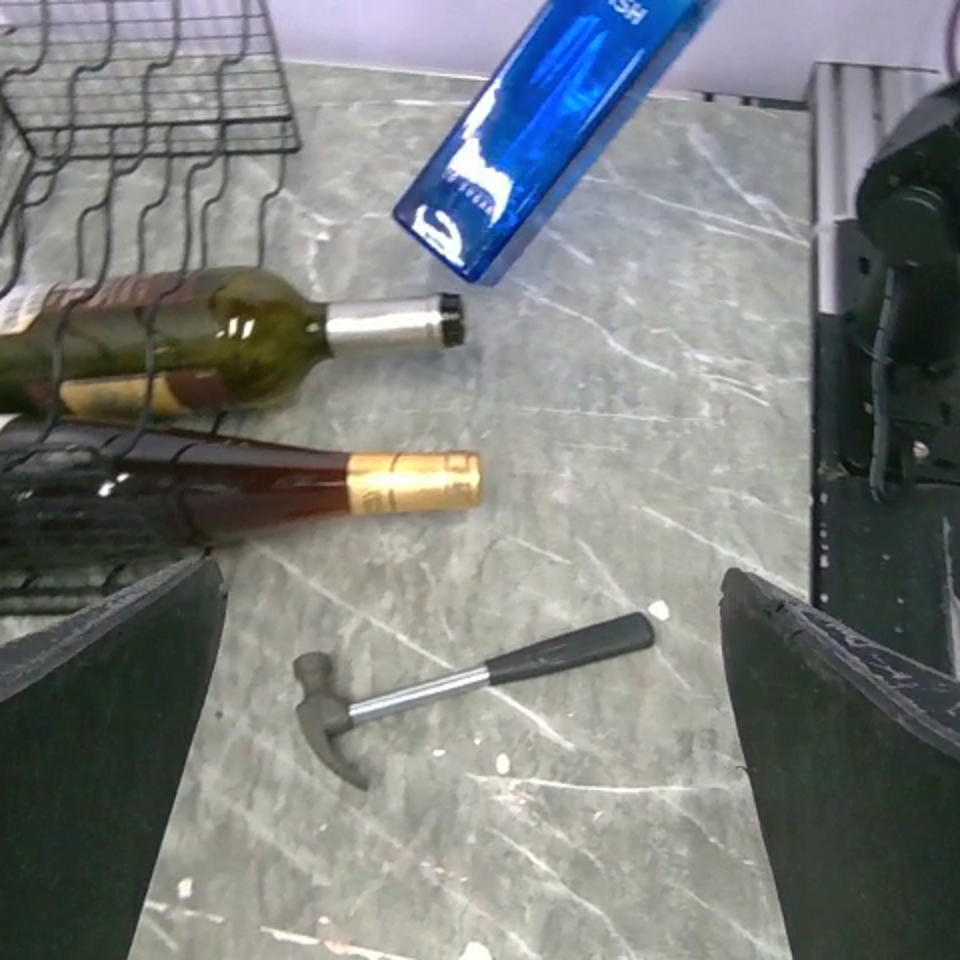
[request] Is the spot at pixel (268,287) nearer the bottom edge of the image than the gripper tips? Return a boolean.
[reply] False
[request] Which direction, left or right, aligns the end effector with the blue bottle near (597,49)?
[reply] Right
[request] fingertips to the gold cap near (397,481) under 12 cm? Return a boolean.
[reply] False
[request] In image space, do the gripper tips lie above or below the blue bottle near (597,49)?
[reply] Below
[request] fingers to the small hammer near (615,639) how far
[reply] 27 cm
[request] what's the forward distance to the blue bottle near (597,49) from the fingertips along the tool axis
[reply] 33 cm
